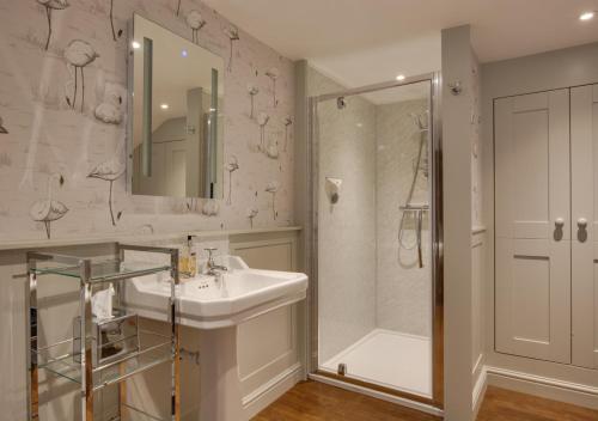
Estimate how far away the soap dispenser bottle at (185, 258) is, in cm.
183.1
